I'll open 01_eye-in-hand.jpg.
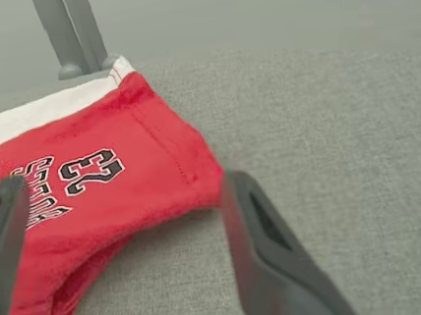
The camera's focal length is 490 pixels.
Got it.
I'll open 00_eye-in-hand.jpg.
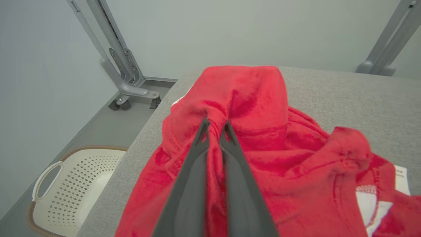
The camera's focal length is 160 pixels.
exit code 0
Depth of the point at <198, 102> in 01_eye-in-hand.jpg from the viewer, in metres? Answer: 0.314 m
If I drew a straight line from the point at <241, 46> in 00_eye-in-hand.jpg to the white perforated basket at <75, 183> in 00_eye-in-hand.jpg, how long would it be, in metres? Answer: 0.745 m
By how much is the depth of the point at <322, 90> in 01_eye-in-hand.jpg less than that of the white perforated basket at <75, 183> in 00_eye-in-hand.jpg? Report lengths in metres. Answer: 0.218 m
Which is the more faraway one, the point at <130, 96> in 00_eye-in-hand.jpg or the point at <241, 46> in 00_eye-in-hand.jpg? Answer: The point at <130, 96> in 00_eye-in-hand.jpg
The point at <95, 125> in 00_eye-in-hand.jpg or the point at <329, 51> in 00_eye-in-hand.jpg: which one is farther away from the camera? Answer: The point at <95, 125> in 00_eye-in-hand.jpg
